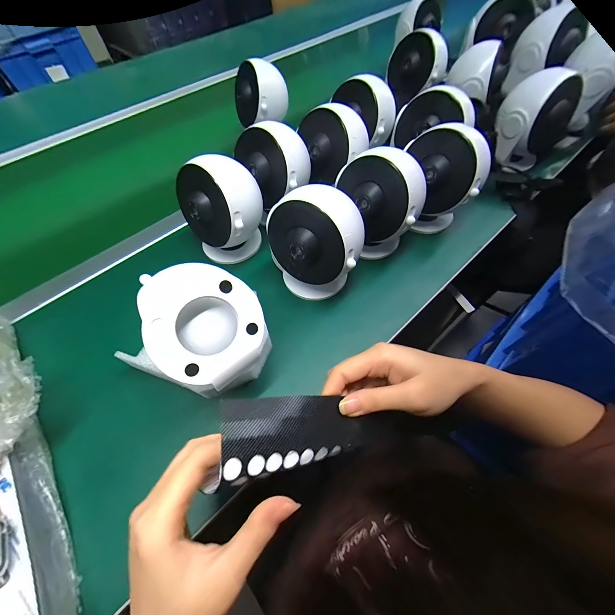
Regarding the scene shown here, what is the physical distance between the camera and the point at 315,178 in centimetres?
40.4

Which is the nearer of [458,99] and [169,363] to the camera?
[169,363]

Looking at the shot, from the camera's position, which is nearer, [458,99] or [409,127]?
[458,99]

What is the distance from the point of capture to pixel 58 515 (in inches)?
9.19

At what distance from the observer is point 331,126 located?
0.359m

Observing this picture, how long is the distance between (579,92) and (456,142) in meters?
0.243

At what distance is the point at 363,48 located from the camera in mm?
1364

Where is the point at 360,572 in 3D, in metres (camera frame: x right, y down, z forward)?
(0.048, 0.242, 0.247)

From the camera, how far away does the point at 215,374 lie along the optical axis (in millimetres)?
211

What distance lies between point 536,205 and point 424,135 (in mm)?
250

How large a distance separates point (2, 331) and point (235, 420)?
13.76 inches

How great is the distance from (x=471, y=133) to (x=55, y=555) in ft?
1.871

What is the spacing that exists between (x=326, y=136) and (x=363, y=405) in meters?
0.349

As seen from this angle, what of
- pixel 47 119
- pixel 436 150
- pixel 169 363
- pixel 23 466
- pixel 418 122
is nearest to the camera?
pixel 169 363

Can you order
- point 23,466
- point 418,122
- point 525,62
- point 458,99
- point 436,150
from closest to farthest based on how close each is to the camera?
point 23,466, point 436,150, point 458,99, point 418,122, point 525,62

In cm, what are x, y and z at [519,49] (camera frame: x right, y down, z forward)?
(35.0, -42.6, 44.8)

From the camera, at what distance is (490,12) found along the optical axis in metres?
0.468

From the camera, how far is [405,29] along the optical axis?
631 millimetres

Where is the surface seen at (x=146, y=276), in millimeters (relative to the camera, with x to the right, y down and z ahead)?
(-147, -29, 248)

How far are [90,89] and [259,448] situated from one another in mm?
1191

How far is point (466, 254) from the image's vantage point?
0.397m

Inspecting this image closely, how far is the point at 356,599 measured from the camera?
229 mm

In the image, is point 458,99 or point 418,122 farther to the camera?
point 418,122
